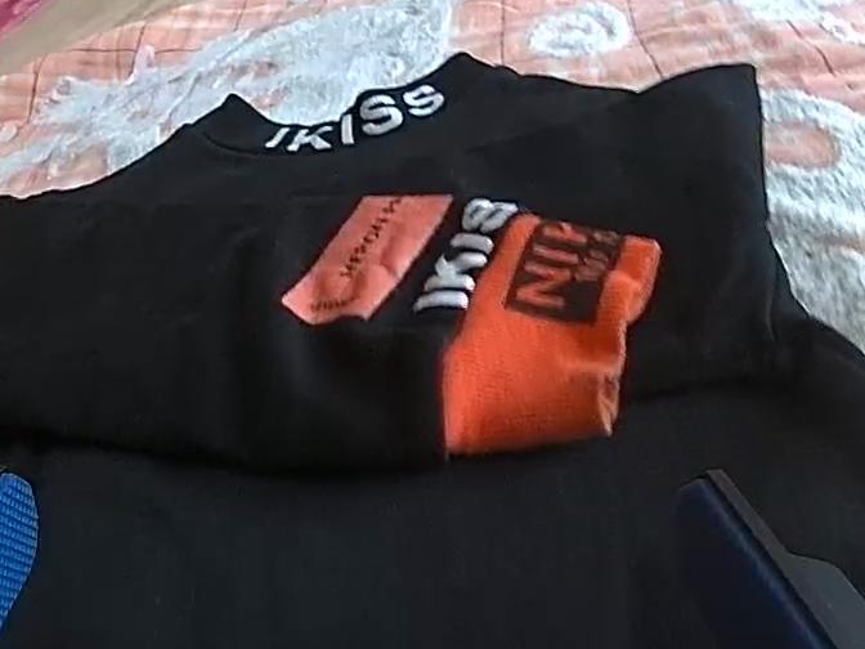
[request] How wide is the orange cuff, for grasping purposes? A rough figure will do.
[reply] 2 inches
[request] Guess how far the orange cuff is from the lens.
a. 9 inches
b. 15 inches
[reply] a
